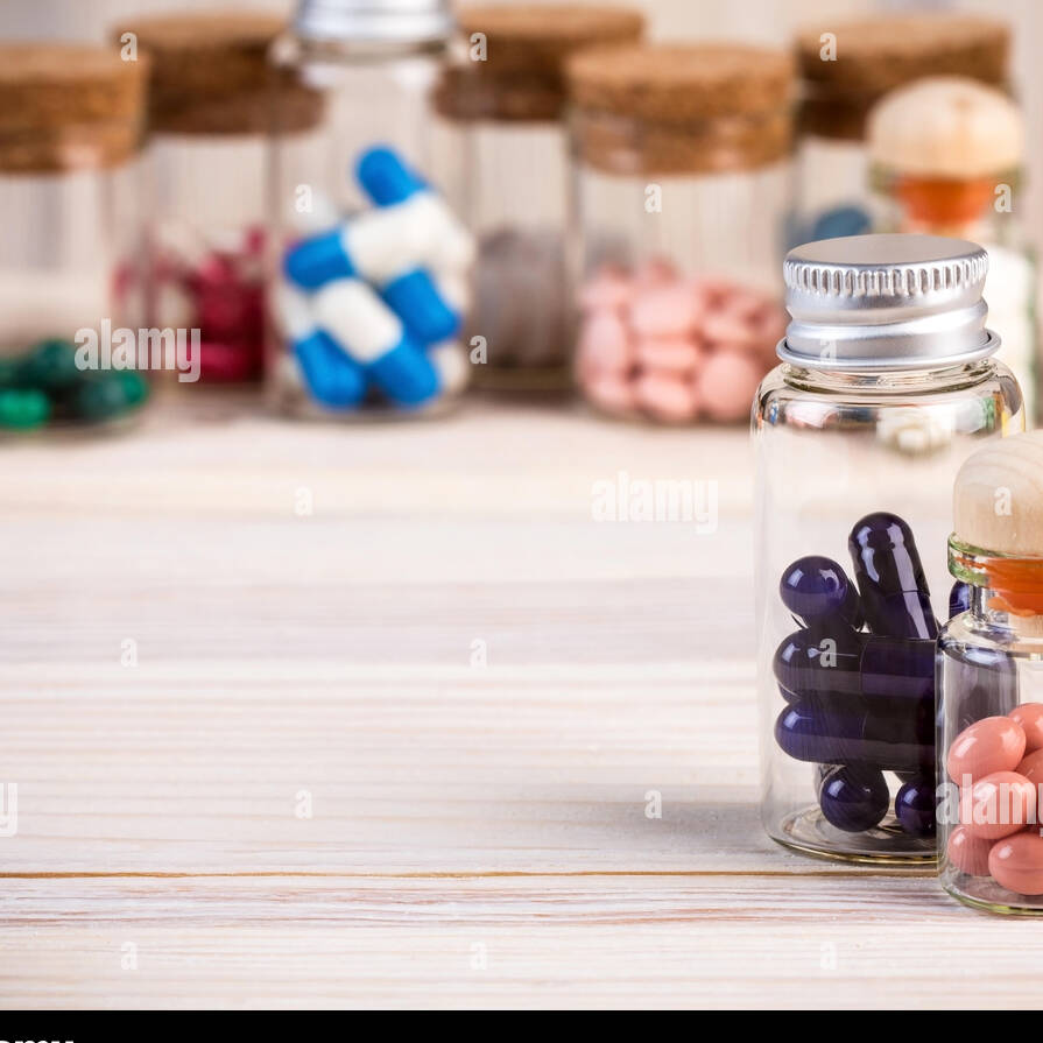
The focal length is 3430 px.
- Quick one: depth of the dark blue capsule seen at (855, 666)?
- About 39.9 cm.
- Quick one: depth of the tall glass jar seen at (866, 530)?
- About 39.9 cm.
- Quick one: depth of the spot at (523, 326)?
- About 64.2 cm.
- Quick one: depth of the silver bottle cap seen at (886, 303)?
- About 38.8 cm.
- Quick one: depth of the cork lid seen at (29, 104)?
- About 58.3 cm.
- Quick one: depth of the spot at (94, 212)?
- About 60.4 cm.
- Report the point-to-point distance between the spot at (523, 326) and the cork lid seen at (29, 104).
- It comes to 10.6 cm.
